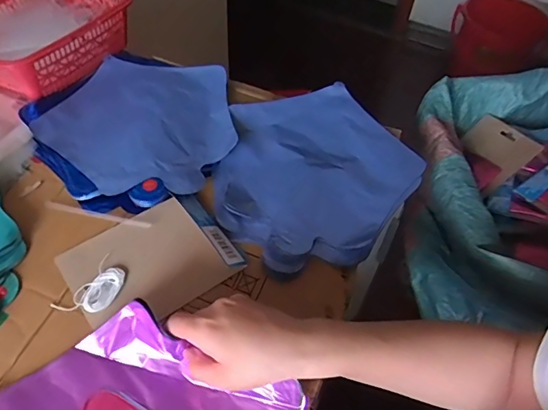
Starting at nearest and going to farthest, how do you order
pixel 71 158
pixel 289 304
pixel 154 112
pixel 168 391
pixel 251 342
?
pixel 251 342
pixel 168 391
pixel 289 304
pixel 71 158
pixel 154 112

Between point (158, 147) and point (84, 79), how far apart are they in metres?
0.191

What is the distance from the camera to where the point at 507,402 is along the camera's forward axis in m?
0.391

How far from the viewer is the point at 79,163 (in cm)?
51.0

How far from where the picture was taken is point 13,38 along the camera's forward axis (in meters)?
0.601

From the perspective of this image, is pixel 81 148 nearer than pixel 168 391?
No

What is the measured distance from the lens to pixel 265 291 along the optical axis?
453 mm

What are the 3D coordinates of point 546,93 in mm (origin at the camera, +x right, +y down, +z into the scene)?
(448, -183, 751)

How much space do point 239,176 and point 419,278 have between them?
34.1cm

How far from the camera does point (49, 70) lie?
566mm

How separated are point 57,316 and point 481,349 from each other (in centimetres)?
37.0

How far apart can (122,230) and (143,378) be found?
0.500 ft

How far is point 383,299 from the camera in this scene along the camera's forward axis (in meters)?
0.865

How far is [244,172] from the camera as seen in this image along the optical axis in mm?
517

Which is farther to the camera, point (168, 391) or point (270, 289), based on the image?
point (270, 289)

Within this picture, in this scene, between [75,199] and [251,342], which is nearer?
[251,342]

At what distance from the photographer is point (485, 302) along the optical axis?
576mm

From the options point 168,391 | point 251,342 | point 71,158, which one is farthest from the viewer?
point 71,158

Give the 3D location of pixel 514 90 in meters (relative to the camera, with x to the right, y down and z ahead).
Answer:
(0.399, -0.190, 0.761)

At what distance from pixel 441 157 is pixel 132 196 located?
419 mm

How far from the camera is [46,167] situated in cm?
52.6

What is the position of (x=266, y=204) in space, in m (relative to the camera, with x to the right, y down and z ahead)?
(-0.009, 0.000, 0.494)

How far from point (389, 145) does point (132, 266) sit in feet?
1.113
